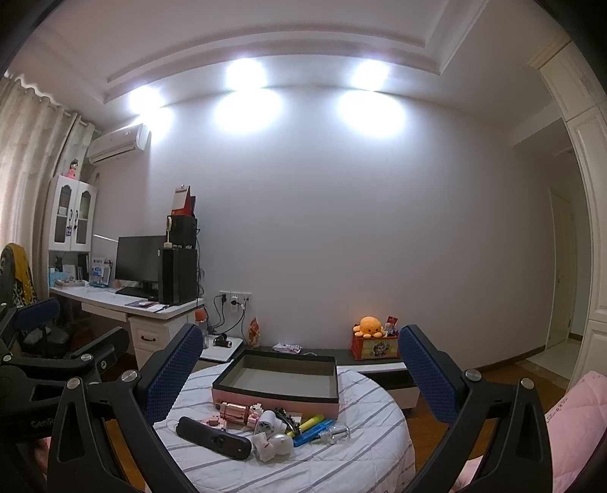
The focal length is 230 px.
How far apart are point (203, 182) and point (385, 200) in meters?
1.412

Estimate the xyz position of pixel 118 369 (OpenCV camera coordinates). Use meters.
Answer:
(-1.610, 0.979, 1.448)

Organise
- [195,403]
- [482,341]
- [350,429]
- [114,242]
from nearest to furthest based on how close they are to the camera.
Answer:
1. [350,429]
2. [195,403]
3. [482,341]
4. [114,242]

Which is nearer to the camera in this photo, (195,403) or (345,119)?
(195,403)

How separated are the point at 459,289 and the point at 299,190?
1.528m

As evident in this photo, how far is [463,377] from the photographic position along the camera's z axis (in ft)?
0.207

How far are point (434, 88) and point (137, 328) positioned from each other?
2.923 metres

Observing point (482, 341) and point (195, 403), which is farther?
point (482, 341)

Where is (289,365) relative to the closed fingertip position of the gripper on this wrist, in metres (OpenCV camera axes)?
(-0.030, 0.278, 0.524)

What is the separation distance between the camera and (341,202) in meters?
1.637

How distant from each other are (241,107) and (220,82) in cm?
33.9

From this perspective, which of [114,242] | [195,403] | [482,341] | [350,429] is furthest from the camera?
[114,242]

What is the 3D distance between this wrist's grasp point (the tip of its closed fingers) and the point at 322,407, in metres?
0.397

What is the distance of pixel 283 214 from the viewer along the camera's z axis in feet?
5.414

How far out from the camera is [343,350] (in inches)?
62.06

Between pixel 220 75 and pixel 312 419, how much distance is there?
225.6 centimetres

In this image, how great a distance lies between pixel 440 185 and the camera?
161.2cm

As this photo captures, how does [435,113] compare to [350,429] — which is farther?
[435,113]

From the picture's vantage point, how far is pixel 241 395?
0.437 metres

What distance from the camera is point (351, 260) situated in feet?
5.352

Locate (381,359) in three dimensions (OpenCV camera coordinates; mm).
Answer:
(547, 660, 1393)

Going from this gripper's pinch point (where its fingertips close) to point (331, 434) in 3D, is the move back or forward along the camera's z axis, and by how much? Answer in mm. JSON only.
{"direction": "forward", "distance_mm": 221}

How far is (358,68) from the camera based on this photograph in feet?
4.473

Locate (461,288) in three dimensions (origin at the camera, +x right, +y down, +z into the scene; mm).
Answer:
(1344, 238, 1594)

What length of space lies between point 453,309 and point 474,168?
4.271 ft

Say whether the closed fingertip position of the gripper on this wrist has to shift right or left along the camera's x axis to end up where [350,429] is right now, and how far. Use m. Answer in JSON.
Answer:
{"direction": "right", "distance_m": 0.102}

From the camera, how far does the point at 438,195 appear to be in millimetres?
1612
